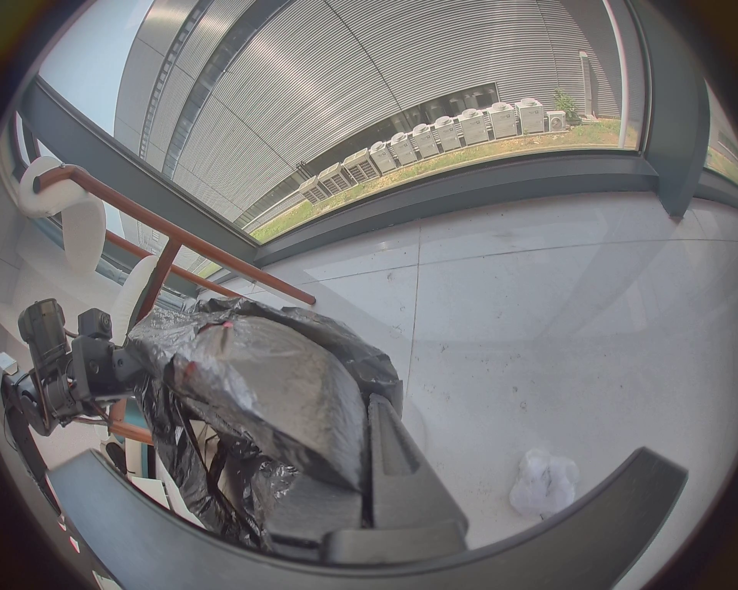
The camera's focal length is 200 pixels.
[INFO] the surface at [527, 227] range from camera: 0.327 metres
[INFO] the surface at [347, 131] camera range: 0.387 metres
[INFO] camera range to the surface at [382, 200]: 0.519 metres
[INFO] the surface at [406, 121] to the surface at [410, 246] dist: 0.291 metres
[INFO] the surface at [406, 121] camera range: 0.347 metres
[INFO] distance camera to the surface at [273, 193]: 0.590 metres
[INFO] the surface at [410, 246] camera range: 0.470 metres
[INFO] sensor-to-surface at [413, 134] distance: 0.372 metres
